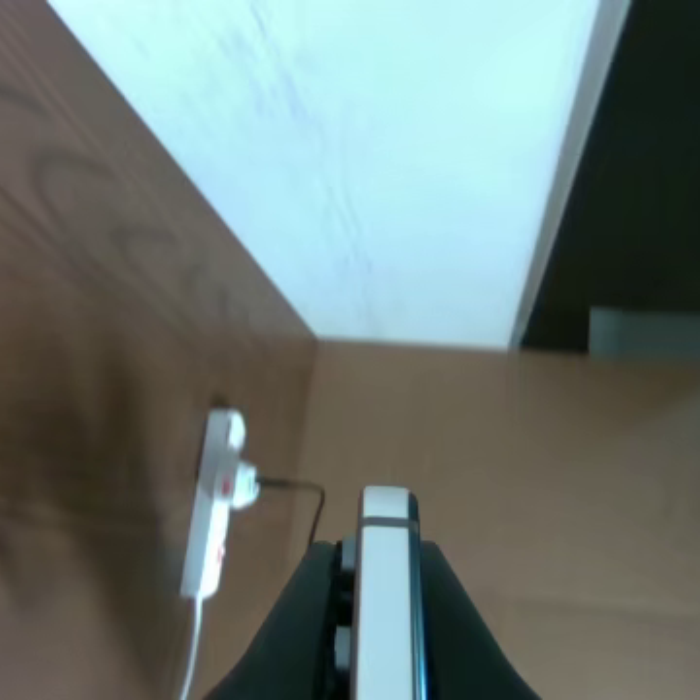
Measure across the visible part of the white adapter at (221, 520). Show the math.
Physical size ≈ 20.6 cm
Edge pixels: (210, 595), (238, 415)
Size in pixels = sqrt((238 - 210)^2 + (595 - 415)^2) = 182 px
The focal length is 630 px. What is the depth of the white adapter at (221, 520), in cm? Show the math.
Depth = focal length * physical size / size in pixels = 630 * 20.6 / 182 = 71.3 cm
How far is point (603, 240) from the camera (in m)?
0.872
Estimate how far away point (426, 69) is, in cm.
44.3
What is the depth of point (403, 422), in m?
1.129
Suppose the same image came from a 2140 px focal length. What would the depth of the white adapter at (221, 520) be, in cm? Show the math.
Depth = focal length * physical size / size in pixels = 2140 * 20.6 / 182 = 242.2 cm
